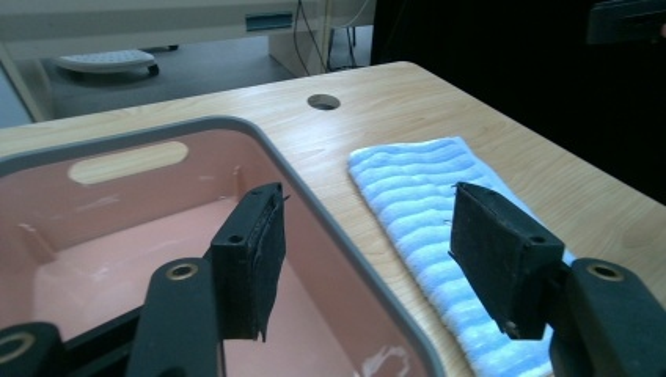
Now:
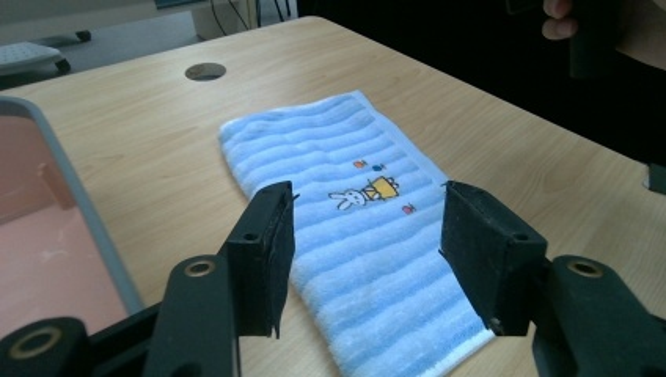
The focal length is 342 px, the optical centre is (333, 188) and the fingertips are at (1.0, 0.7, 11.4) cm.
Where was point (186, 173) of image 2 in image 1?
[321, 187]
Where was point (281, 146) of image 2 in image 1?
[402, 176]
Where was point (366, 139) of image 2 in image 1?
[468, 179]
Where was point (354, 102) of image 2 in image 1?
[456, 147]
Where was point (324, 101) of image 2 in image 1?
[431, 142]
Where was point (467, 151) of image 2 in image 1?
[552, 200]
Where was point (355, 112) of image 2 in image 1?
[458, 155]
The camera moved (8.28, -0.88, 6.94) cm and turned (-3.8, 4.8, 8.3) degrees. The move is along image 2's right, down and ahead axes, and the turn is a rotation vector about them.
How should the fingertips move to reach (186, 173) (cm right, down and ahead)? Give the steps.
In image 1: (321, 187)
Lens distortion: small
With the camera's turn undone = (321, 187) rotated by (3.8, -4.8, -8.3) degrees = (291, 168)
Disparity in x = 291 - 186 = 105 px
Pixels from centre = 291 - 333 = -42 px
Depth = (focal length * move right - pixels from centre * move ahead) / disparity = (342 * 8.28 - (-42) * 6.94) / 105 = (2831.76 - (-291.48)) / 105 = 3123.24 / 105 = 29.7 cm
Right of the camera = (x - centre x) * depth / focal length = (186 - 333) * 29.7 / 342 = -12.8 cm
Down from the camera = (y - centre y) * depth / focal length = (173 - 188) * 29.7 / 342 = -1.3 cm
From the fingertips = (right, down, depth) - fingertips = (-12.8, -1.3, 29.7) - (1.0, 0.7, 11.4) = (-13.8, -2.0, 18.3) cm
Between the fingers? no
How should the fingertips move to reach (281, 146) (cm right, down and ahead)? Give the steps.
In image 1: (402, 176)
Lens distortion: small
With the camera's turn undone = (402, 176) rotated by (3.8, -4.8, -8.3) degrees = (369, 146)
Disparity in x = 369 - 281 = 88 px
Pixels from centre = 369 - 333 = 36 px
Depth = (focal length * move right - pixels from centre * move ahead) / disparity = (342 * 8.28 - 36 * 6.94) / 88 = (2831.76 - 249.84) / 88 = 2581.92 / 88 = 29.3 cm
Right of the camera = (x - centre x) * depth / focal length = (281 - 333) * 29.3 / 342 = -4.5 cm
Down from the camera = (y - centre y) * depth / focal length = (146 - 188) * 29.3 / 342 = -3.6 cm
From the fingertips = (right, down, depth) - fingertips = (-4.5, -3.6, 29.3) - (1.0, 0.7, 11.4) = (-5.5, -4.3, 17.9) cm
Between the fingers? no
